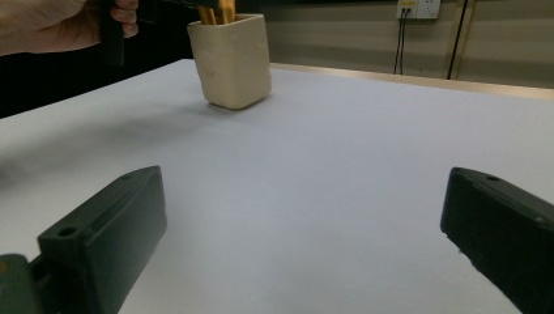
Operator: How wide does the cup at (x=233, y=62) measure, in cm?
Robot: 9.8cm.
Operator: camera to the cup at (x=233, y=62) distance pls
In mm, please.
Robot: 346mm.
